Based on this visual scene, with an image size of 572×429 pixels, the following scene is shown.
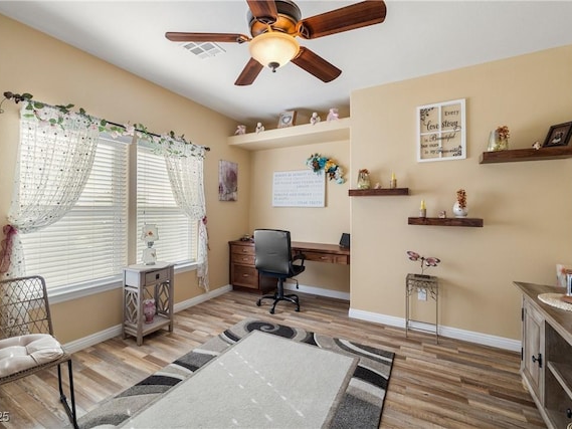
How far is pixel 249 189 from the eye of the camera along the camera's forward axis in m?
4.62

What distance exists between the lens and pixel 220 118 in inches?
154

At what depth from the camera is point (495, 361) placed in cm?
235

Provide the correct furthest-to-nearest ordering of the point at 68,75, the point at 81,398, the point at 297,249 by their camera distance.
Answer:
1. the point at 297,249
2. the point at 68,75
3. the point at 81,398

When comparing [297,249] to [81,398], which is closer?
[81,398]

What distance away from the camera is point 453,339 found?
2.71m

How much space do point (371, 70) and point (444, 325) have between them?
2.65 metres

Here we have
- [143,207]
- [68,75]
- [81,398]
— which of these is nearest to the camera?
[81,398]

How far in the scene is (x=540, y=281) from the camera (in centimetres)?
246

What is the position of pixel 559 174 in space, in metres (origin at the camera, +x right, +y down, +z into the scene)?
(2.32, -0.34, 2.40)

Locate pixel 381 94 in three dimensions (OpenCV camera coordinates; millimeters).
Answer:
(1042, -1316, 3003)

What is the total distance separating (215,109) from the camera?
3741mm

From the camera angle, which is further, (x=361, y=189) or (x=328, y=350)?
(x=361, y=189)

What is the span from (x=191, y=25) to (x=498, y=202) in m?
3.05

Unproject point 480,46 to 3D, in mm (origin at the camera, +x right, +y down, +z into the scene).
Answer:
(1629, -1417, 2342)

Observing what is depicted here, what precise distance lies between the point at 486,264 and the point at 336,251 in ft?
4.85

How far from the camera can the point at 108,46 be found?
2.27m

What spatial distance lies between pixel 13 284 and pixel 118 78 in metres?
2.03

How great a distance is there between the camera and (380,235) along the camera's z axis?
3017 mm

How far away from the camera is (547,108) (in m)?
2.42

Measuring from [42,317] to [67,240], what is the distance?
2.08 feet

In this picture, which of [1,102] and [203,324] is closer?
[1,102]

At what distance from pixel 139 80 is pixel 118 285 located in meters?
2.15
